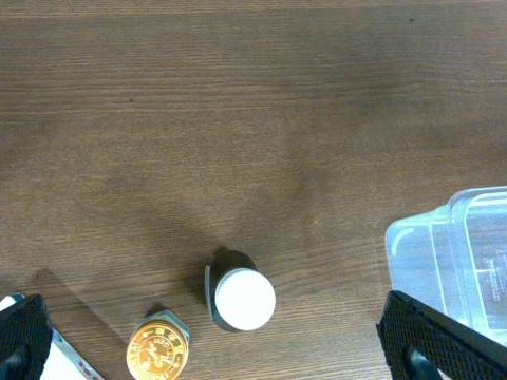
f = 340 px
I need the width of the white cap @ 244,290. Measure in metres. Use a full sentence.
=> To fit around the white cap @ 244,290, the fingers should spread 0.03 meters.
When you look at this photo, can you tell me which of the two, the container @ 503,220 or the white cap @ 244,290, is positioned farther away from the camera that took it? Use a full sentence.
=> From the camera's viewpoint, the farther of the container @ 503,220 and the white cap @ 244,290 is the container.
Now find how far the white cap @ 244,290 is from the gold-capped jar @ 157,349. Measure in metres. Use a full sentence.
=> The segment joining the gold-capped jar @ 157,349 and the white cap @ 244,290 has a length of 0.09 meters.
